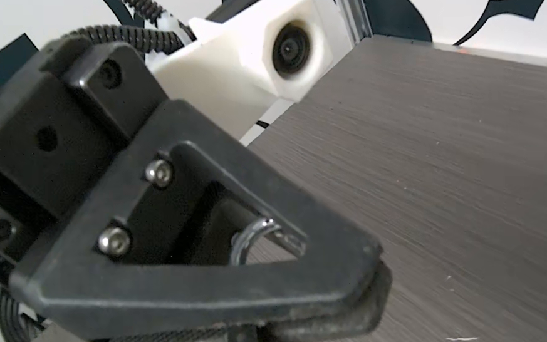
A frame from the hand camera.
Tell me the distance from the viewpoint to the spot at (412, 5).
The distance between the lens and the spot at (412, 5) is 69.5cm.
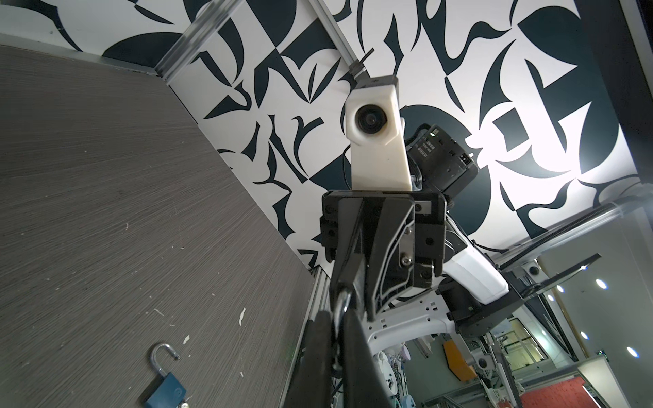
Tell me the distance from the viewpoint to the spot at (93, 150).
The distance between the lens and the spot at (93, 150) is 37.6cm.
